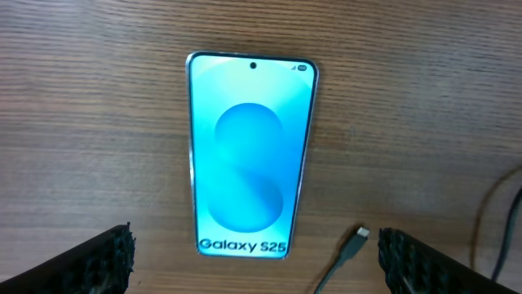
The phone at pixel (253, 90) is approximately 2.8 inches in width.
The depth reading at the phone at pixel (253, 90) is 5.7 inches.
